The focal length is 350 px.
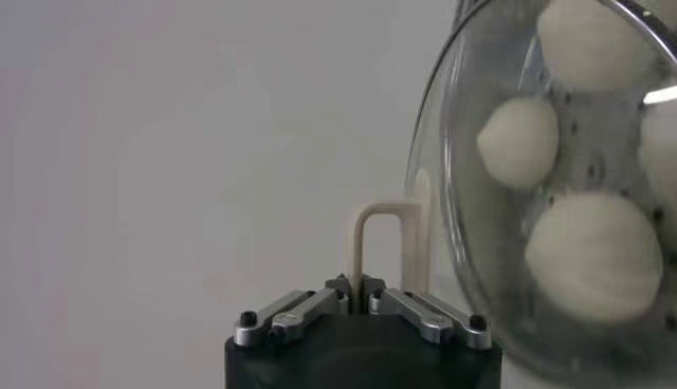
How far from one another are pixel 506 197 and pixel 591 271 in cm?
14.0

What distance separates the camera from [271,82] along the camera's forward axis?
47.8cm

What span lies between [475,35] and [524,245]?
183mm

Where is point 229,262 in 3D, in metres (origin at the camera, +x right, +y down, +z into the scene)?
(-0.167, 0.100, 0.522)

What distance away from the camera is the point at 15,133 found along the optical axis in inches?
18.66

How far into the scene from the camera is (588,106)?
25.3cm

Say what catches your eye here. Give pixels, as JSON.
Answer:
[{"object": "glass", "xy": [465, 243]}]

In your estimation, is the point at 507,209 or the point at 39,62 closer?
the point at 507,209

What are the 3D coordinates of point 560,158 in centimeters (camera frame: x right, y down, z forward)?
(17.4, -3.0, 27.3)

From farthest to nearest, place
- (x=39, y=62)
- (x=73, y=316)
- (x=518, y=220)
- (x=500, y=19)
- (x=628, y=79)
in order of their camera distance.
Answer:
(x=73, y=316), (x=39, y=62), (x=518, y=220), (x=500, y=19), (x=628, y=79)

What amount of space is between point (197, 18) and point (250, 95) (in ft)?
0.385

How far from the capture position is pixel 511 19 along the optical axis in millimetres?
278

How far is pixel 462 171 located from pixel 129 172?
17.51 inches

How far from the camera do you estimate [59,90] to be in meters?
0.466

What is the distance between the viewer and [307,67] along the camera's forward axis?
47.8 centimetres

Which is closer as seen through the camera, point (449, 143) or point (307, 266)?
point (449, 143)

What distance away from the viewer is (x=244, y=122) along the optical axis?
48.6 centimetres

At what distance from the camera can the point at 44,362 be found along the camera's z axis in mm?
537
